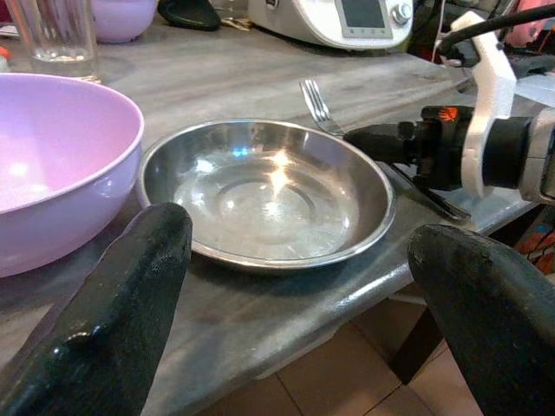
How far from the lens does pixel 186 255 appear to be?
0.100m

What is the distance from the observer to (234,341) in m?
0.160

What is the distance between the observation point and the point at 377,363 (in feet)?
3.029

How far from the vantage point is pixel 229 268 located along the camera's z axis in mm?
179

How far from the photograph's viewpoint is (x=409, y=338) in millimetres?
827

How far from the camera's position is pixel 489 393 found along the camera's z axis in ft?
0.236

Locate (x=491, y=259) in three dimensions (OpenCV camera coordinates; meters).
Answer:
(0.043, 0.011, 0.072)

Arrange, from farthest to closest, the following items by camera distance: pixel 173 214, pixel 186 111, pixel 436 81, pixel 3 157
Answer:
pixel 436 81
pixel 186 111
pixel 3 157
pixel 173 214

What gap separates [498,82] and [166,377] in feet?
0.798

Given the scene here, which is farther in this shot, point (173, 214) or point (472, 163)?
point (472, 163)

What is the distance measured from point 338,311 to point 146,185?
0.123 m

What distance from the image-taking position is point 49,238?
0.145 meters

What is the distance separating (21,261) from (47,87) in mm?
116

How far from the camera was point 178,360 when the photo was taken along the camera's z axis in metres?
0.149

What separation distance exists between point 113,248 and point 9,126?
0.619ft

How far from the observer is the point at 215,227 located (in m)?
0.211

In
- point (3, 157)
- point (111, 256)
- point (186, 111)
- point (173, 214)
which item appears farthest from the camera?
point (186, 111)

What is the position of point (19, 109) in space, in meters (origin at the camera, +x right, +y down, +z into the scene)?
(-0.154, -0.058, 0.206)

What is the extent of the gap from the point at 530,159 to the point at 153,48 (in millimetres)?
475

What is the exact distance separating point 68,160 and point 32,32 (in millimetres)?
186

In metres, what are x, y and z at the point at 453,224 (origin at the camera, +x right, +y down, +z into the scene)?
(0.121, 0.012, 0.248)

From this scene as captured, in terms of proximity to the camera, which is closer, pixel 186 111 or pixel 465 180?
pixel 465 180

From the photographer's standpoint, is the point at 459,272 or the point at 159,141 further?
the point at 159,141
